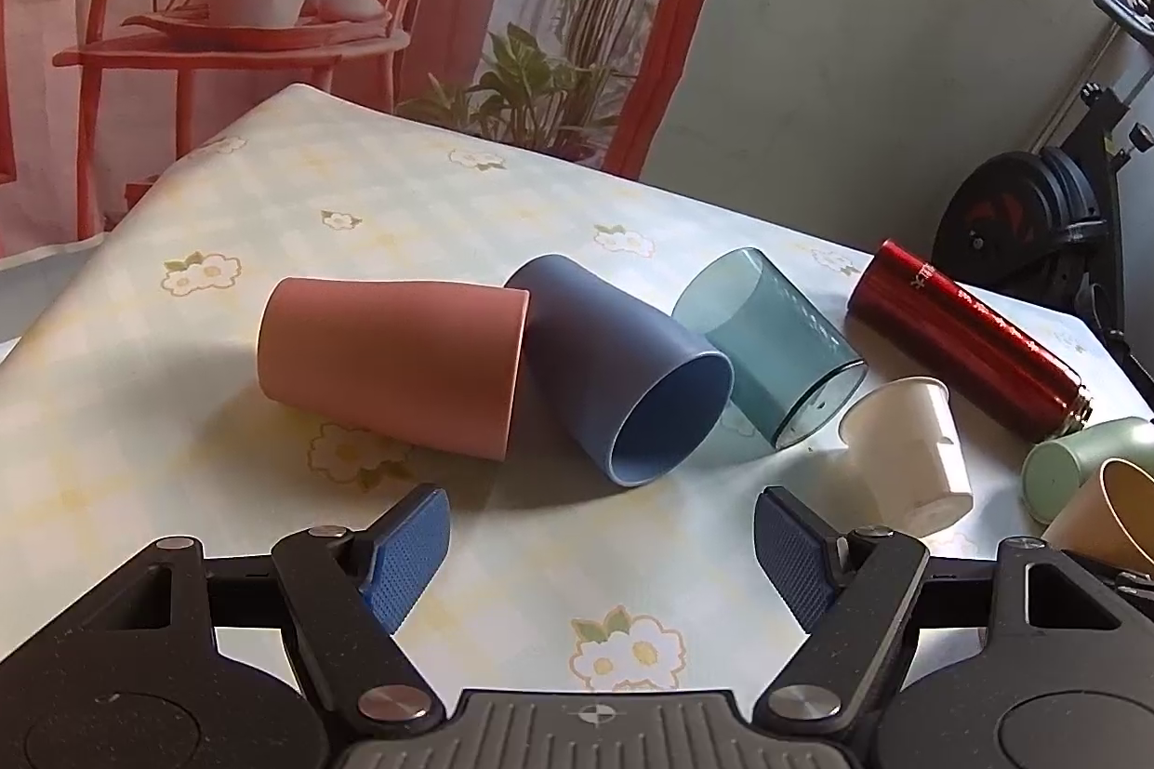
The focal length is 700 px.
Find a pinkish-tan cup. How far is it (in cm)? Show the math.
Position in the image: (417, 362)
Opposite edges: (376, 432), (399, 282)
Apparent span = √((399 - 376)² + (432 - 282)²) = 152 px
True span ≈ 6.0 cm
Depth = focal length × true span / apparent span = 700 × 6.0 / 152 = 27.6 cm
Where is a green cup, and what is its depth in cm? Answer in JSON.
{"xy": [1058, 467], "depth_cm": 35.9}
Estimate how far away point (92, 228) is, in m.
0.723
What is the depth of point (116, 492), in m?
0.222
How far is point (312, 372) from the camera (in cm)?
25.5
